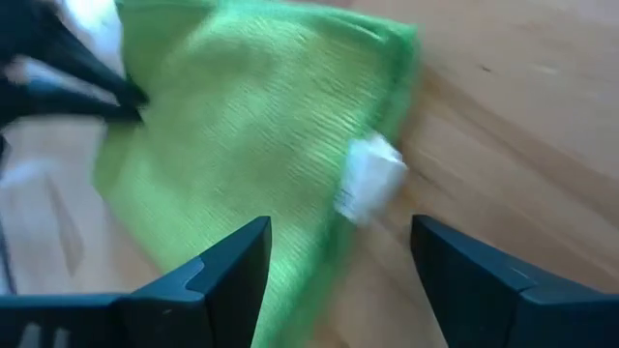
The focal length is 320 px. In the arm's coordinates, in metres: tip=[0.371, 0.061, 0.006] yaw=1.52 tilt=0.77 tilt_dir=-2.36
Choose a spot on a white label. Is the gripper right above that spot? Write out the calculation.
White label: at (372, 181)
Spot straight below the gripper: (362, 229)
Error right in the image ≈ 0.005 m
Error up in the image ≈ 0.017 m
Image right, in the arm's axes = (cos(yaw), sin(yaw)) = (cos(1.52), sin(1.52)) = (0.051, 0.999)
Image up, in the arm's axes = (-sin(yaw), cos(yaw)) = (-0.999, 0.051)
Move = error right × image right + error up × image up = 0.005 × (0.051, 0.999) + 0.017 × (-0.999, 0.051) = (-0.017, 0.006) m
New position = tip + move = (0.371, 0.061) + (-0.017, 0.006) = (0.354, 0.067) m
Distance to move = √((-0.017)² + 0.006²) = 0.018 m
Lined up (within 0.02 m)? 0.018 < 0.02, so yes
